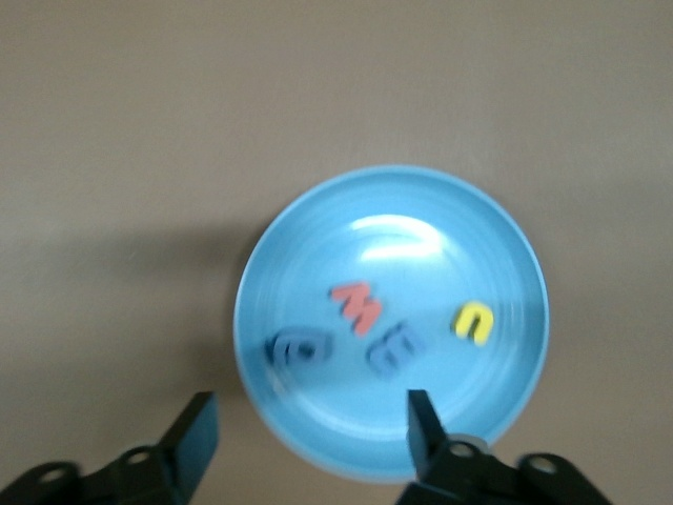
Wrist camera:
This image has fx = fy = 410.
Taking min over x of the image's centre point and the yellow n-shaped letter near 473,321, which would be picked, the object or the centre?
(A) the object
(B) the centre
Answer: B
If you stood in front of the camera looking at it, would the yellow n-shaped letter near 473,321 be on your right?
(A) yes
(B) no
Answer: B
